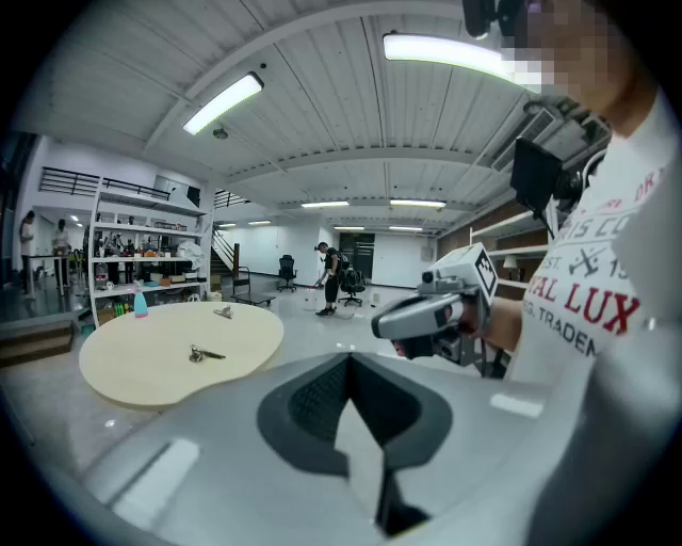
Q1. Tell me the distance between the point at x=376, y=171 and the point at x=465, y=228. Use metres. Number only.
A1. 3.33

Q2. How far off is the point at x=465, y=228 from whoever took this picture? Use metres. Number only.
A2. 4.02

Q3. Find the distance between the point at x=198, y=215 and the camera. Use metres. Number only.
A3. 2.35

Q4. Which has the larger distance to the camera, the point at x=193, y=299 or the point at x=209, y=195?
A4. point at x=209, y=195

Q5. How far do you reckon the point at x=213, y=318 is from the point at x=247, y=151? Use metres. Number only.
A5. 2.85

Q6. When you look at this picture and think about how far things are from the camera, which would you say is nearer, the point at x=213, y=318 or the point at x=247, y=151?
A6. point at x=213, y=318

